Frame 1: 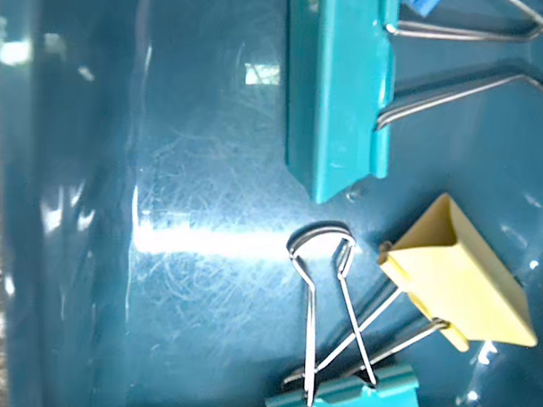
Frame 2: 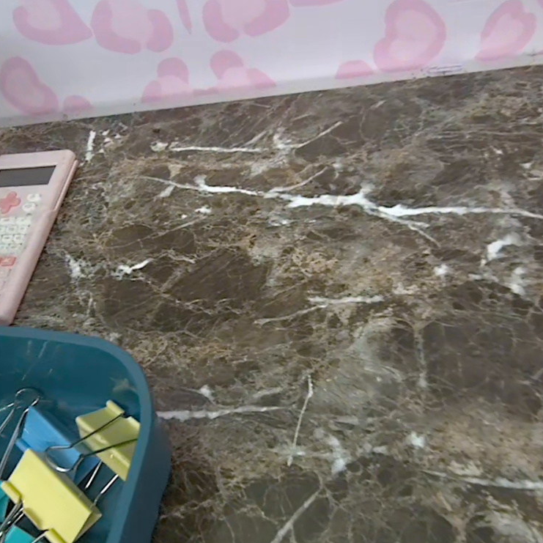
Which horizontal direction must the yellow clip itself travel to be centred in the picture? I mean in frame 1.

left

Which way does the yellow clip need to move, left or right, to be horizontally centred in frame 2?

right

